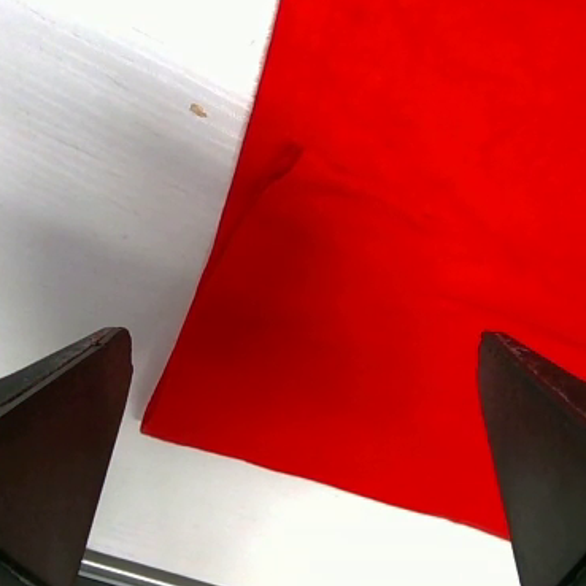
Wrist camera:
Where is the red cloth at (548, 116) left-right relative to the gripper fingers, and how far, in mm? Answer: Right: 89 mm
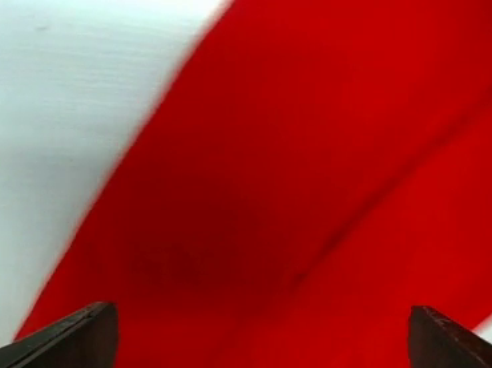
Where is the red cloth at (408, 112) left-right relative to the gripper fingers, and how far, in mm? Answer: Right: 68 mm
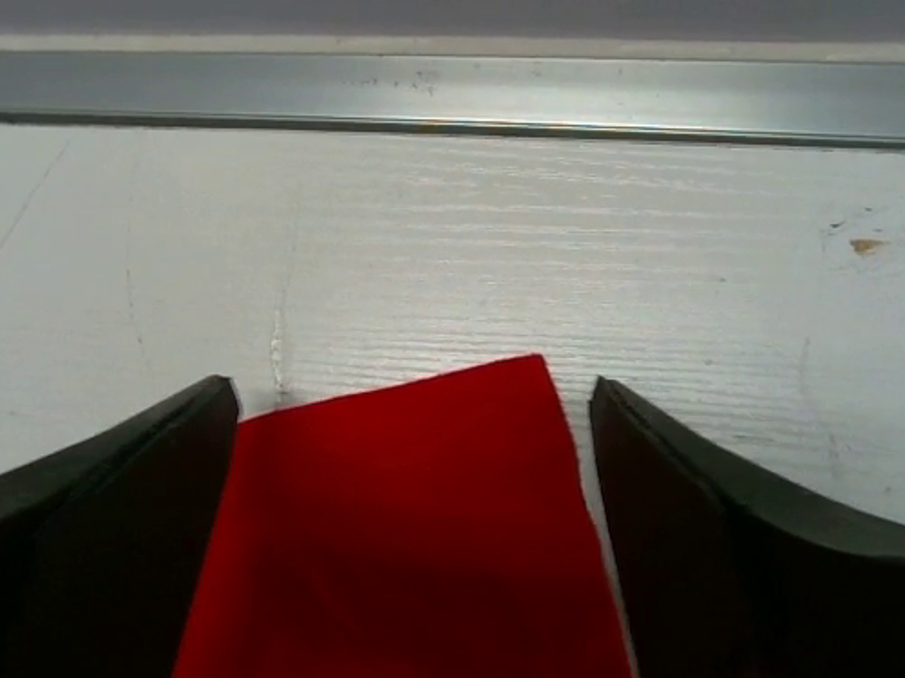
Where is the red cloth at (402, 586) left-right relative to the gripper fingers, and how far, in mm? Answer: Left: 2 mm
